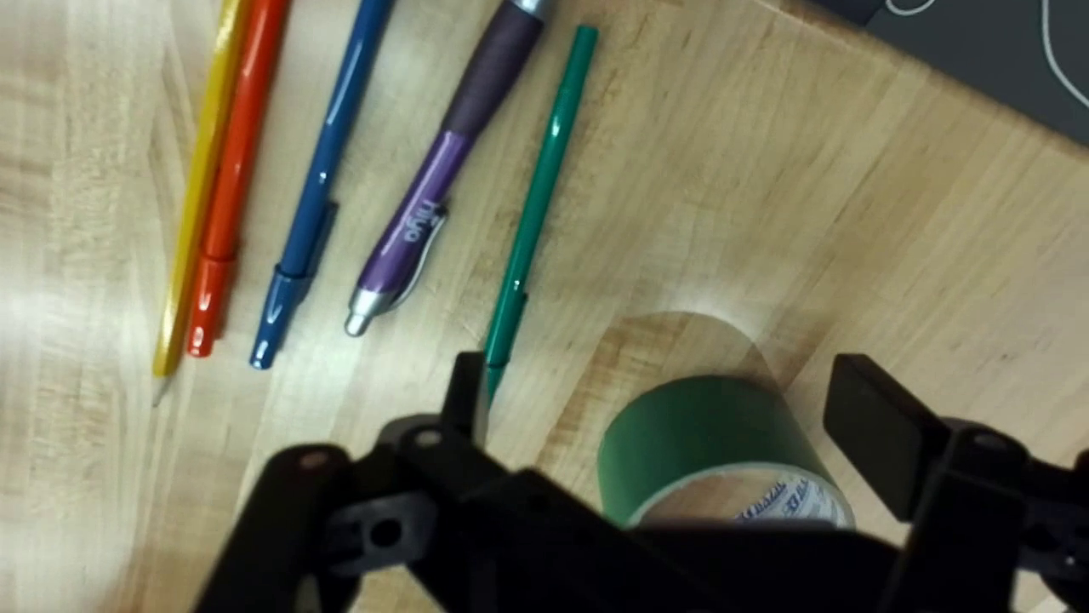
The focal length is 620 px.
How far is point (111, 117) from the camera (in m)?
0.19
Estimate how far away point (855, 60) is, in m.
0.19
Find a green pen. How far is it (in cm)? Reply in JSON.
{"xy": [568, 96], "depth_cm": 18.5}
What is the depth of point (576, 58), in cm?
18.1
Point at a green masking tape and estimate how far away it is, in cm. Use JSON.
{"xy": [709, 426], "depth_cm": 21.6}
